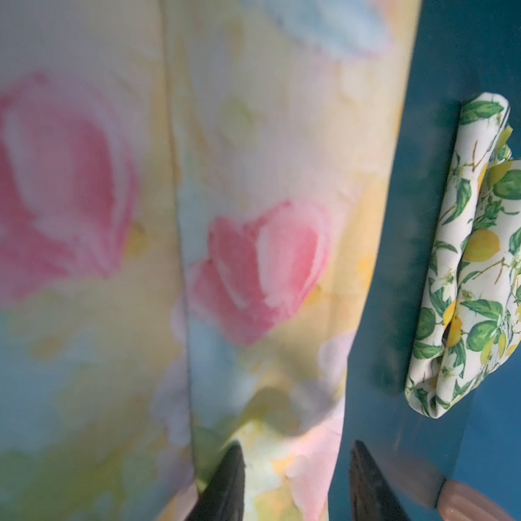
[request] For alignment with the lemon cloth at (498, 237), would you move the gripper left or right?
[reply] My answer: right.
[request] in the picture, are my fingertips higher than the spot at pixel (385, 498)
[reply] Yes.
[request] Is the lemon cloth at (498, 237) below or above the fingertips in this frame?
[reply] The lemon cloth at (498, 237) appears above the fingertips in the frame.
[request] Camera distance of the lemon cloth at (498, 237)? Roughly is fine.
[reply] It's about 7 inches away.
